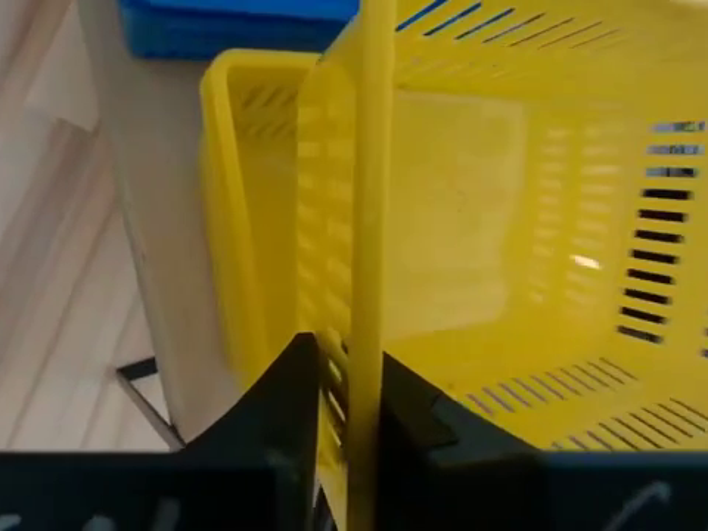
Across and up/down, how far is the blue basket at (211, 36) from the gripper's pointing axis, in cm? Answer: Move 3.8 cm left and 7.4 cm up.
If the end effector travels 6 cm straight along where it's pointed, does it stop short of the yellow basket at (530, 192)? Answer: Yes
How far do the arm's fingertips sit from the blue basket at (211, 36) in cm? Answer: Distance is 12.4 cm.
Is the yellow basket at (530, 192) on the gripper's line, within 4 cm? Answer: No
